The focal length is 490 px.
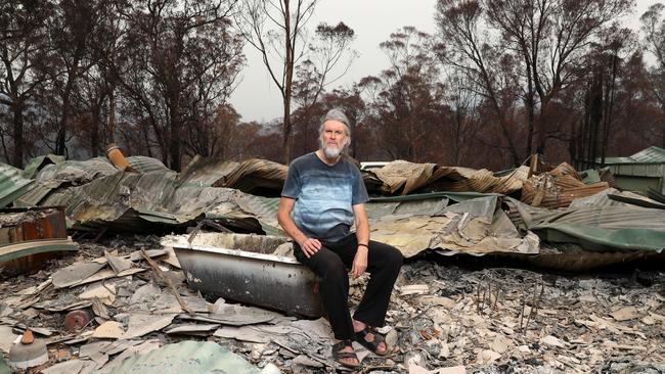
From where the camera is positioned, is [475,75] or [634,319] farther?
[475,75]

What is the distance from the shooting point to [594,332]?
3693 mm

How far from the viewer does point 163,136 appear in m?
18.8

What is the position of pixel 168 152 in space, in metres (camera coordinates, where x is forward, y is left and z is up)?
(19.52, 6.58, 1.37)

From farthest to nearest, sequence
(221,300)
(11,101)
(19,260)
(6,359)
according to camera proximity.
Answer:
(11,101)
(19,260)
(221,300)
(6,359)

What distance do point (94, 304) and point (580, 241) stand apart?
14.9 ft

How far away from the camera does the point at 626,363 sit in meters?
3.05

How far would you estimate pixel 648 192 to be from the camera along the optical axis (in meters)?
6.65

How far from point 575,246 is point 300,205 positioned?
3.33 meters

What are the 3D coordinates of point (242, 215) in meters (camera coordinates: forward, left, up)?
(6.27, 1.15, -0.36)

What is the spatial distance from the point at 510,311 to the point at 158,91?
54.5 ft

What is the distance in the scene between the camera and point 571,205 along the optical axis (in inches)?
244

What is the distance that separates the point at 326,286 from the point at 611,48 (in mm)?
23617

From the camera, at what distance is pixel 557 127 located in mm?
25297

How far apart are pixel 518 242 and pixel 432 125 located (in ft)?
95.4

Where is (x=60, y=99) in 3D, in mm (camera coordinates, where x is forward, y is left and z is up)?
(24391, 13596, 4378)

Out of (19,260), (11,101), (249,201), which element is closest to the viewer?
(19,260)

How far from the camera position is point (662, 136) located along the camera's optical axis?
38312 millimetres

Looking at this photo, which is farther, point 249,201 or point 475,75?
point 475,75

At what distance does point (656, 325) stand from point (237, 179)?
223 inches

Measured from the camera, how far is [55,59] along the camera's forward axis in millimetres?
20750

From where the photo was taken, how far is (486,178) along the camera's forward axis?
7.73 meters

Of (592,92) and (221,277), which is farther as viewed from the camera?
(592,92)
